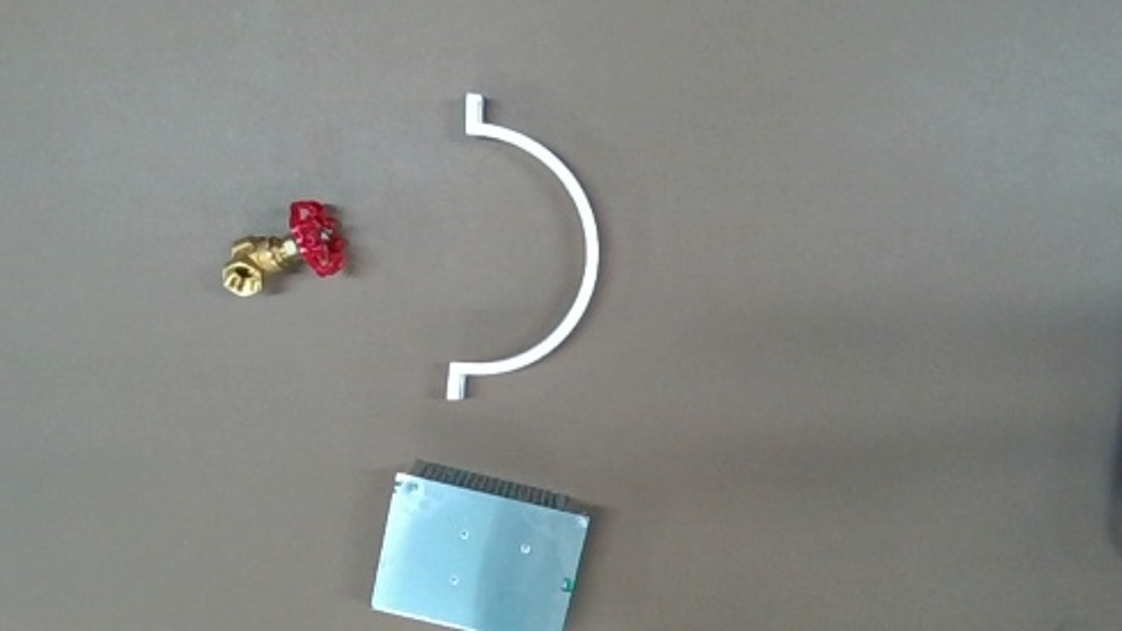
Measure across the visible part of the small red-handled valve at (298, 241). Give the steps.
Physical size ≈ 7.4 cm
Endpoints: (229, 259), (340, 231)
Apparent size = √((340 − 229)² + (259 − 231)²) = 114 px
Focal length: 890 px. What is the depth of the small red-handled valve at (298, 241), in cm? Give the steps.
Distance from the camera = focal length × physical size / apparent size = 890 × 7.4 / 114 = 57.8 cm
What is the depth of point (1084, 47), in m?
0.56
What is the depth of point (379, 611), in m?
0.64
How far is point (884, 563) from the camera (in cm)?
62.1
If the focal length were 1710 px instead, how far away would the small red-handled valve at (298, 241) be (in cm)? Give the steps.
Distance from the camera = focal length × physical size / apparent size = 1710 × 7.4 / 114 = 111.0 cm
